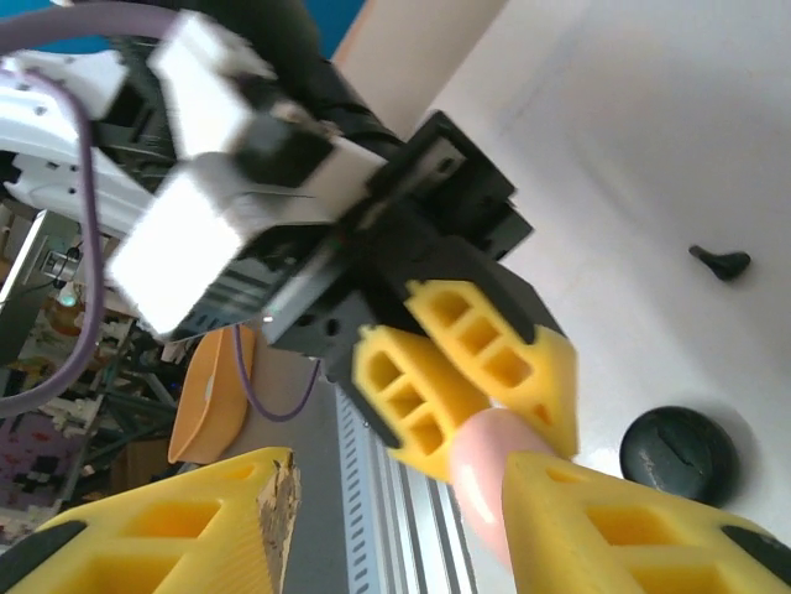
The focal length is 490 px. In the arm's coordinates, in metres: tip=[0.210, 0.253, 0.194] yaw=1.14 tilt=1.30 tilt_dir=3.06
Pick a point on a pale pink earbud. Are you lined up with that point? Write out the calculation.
Pale pink earbud: pixel (492, 433)
Going straight down, the gripper lands at: (782, 576)
Gap right in the image ≈ -0.003 m
Gap up in the image ≈ 0.017 m
Image right, in the arm's axes = (cos(yaw), sin(yaw)) = (cos(1.14), sin(1.14)) = (0.418, 0.909)
Image up, in the arm's axes = (-sin(yaw), cos(yaw)) = (-0.909, 0.418)
Move = gap right * image right + gap up * image up = -0.003 * (0.418, 0.909) + 0.017 * (-0.909, 0.418) = (-0.017, 0.004) m
New position = tip + move = (0.210, 0.253) + (-0.017, 0.004) = (0.193, 0.257) m
Length of the move = sqrt((-0.017)^2 + 0.004^2) = 0.017 m
Lined up (within 0.02 m)? 0.017 < 0.02, so yes
